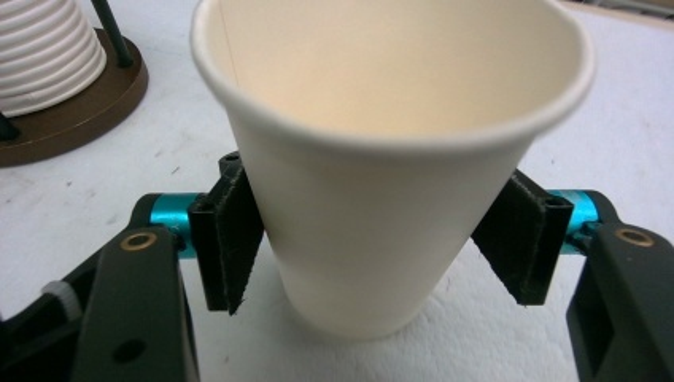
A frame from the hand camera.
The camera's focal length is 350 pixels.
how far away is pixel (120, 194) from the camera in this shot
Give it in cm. 14.4
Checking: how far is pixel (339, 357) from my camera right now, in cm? 10.9
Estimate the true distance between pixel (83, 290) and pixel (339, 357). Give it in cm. 7.3
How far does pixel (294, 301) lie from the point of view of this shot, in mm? 111
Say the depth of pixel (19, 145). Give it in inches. 5.8
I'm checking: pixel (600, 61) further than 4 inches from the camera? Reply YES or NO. YES
